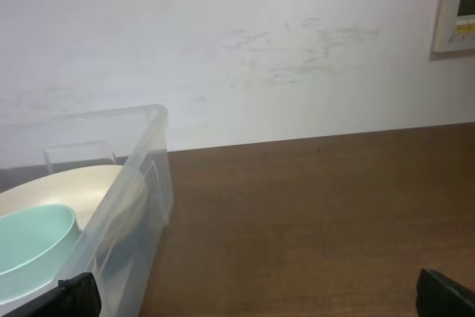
Taken left-right from the claw, the bowl at pixel (7,258) is located 175mm to the left.
The approach-axis offset between the TCP and the bowl at pixel (7,258) is 106mm.
